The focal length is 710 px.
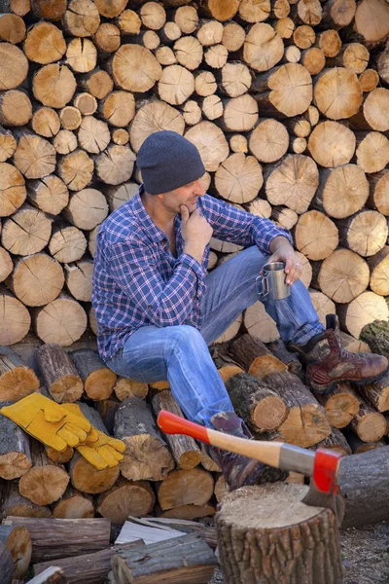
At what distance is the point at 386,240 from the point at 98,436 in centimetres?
223

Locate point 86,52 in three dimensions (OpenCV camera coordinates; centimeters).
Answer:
(-56, -123, 364)

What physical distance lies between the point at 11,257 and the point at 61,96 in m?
0.87

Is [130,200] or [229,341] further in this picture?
[229,341]

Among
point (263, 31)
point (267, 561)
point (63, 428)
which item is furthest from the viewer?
point (263, 31)

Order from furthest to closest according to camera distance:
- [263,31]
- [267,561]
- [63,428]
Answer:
1. [263,31]
2. [63,428]
3. [267,561]

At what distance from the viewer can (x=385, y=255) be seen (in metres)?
4.40

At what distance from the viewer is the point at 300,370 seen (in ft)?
13.4

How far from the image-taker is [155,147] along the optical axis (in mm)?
3354

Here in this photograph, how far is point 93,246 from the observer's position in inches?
152

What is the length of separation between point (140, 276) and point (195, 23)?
4.97ft

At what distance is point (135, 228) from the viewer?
3.39m

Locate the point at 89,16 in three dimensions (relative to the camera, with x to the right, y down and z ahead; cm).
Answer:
(-53, -139, 359)

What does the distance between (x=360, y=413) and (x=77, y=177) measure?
6.56ft

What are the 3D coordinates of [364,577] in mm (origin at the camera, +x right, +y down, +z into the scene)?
(711, 1195, 2977)

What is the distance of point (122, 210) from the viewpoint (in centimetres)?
349

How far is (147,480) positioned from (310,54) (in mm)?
2500

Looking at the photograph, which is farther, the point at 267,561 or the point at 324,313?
the point at 324,313

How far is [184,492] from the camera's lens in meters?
3.48

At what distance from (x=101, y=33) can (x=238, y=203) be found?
120 cm

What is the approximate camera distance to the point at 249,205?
4148mm

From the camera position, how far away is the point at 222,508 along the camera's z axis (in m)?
2.46

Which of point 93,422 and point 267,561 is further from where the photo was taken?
point 93,422
